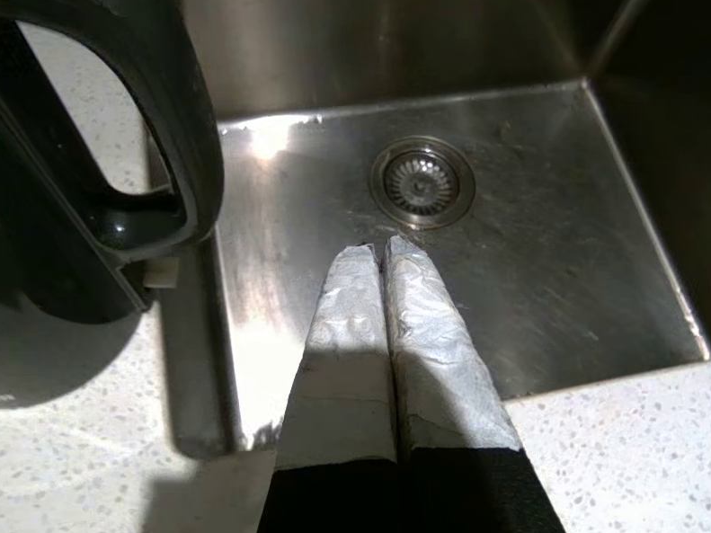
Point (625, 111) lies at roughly 0.675m from the camera.
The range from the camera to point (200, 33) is 0.534m.
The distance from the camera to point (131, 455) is 0.297m.
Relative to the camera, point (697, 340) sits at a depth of 0.602m.
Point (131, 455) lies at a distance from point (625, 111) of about 0.626m.
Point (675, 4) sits 0.585m from the camera.
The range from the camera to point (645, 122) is 0.645m.
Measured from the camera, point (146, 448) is 0.300m away.
